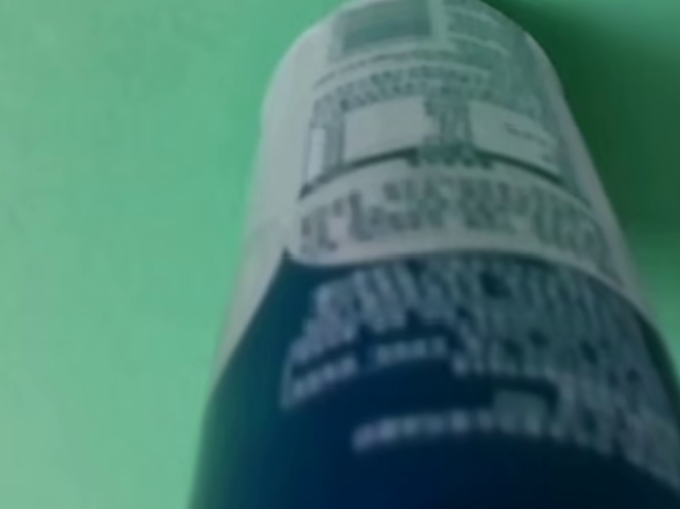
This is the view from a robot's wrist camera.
Query: Can you tell how far the spot at pixel x=261, y=106 is from the camera?
Result: 212 millimetres
Query: Straight-line distance, the spot at pixel x=159, y=275 to the spot at pixel x=670, y=200?
Result: 93 millimetres
Query: From the camera, how far is the spot at pixel x=19, y=172?
Result: 218 millimetres
Query: What distance is the spot at pixel x=161, y=324 from the camera at?
Result: 229 millimetres
Query: From where this photo was taken, how far away is the spot at pixel x=159, y=275?
Result: 226 millimetres
Query: need distance the spot at pixel x=161, y=324 to the spot at pixel x=182, y=220
Result: 21 millimetres
